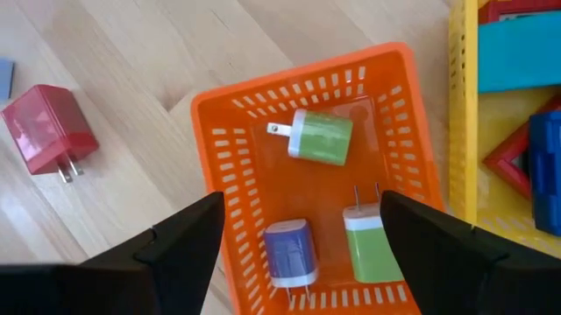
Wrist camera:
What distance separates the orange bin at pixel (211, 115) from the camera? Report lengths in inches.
6.3 inches
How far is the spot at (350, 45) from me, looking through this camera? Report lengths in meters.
0.189 meters
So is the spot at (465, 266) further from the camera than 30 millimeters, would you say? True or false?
True
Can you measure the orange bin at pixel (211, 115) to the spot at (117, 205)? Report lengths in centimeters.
13.7 centimeters
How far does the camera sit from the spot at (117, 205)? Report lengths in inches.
9.2 inches
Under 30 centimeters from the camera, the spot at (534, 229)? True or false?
True
